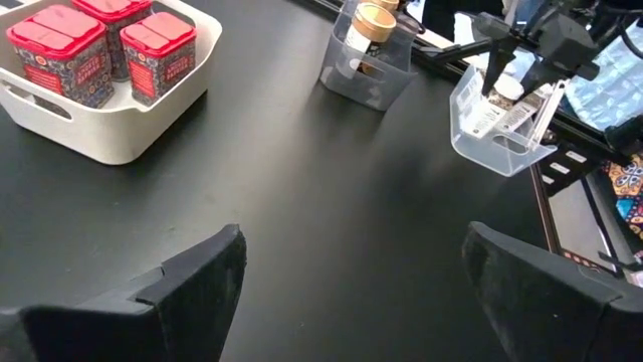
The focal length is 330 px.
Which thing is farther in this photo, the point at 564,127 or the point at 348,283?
the point at 564,127

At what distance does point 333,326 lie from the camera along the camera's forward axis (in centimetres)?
30.1

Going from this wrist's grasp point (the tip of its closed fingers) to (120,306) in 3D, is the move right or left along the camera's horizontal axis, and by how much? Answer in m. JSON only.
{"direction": "left", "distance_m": 0.046}

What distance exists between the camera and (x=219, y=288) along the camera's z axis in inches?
3.25

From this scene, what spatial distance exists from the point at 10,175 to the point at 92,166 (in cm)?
6.0

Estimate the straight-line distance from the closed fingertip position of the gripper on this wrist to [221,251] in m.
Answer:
0.04

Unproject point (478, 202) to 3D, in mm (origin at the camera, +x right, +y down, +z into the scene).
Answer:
(227, 26, 478)

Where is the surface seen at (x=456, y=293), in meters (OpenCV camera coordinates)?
(0.151, 0.124, 0.370)

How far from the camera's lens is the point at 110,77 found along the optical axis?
35.0cm

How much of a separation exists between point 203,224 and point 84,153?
0.428 feet

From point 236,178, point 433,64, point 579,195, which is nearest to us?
point 236,178

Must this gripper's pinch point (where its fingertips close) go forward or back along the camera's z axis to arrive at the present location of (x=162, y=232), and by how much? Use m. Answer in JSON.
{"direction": "forward", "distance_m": 0.187}

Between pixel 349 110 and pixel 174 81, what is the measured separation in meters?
0.25

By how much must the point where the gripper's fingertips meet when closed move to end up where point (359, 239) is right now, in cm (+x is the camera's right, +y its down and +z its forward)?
(2.9, 4.3, 25.7)

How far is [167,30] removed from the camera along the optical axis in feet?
1.09

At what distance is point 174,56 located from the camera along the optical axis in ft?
1.10

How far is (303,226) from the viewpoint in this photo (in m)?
0.35

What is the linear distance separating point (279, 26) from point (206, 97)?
9.41 inches

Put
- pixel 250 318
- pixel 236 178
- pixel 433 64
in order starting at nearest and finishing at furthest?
pixel 250 318 → pixel 236 178 → pixel 433 64

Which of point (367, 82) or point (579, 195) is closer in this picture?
point (367, 82)

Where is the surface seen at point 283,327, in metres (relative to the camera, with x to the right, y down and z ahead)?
(-0.036, 0.125, 0.286)

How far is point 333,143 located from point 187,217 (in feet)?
0.70

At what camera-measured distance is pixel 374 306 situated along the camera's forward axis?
0.33m

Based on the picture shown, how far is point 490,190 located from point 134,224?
0.48 meters

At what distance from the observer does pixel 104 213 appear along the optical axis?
28.9 centimetres

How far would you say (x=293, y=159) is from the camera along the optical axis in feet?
1.32

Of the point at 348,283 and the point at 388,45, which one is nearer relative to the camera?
the point at 348,283
